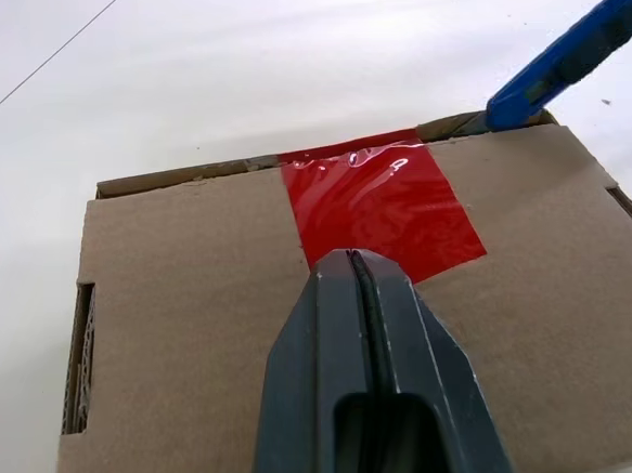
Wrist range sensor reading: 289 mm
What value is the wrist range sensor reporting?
The wrist range sensor reads 289 mm.
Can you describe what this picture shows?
A dark gripper points at a cardboard box with a shiny red piece of tape over its edge, while a blue tool touches the box's far edge on a white surface.
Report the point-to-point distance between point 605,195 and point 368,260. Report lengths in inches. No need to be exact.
3 inches
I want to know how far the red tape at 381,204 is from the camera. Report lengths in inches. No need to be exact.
5 inches
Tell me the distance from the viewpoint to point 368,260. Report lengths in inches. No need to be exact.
3 inches
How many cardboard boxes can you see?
Just one
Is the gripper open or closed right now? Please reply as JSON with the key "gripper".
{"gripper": "closed"}
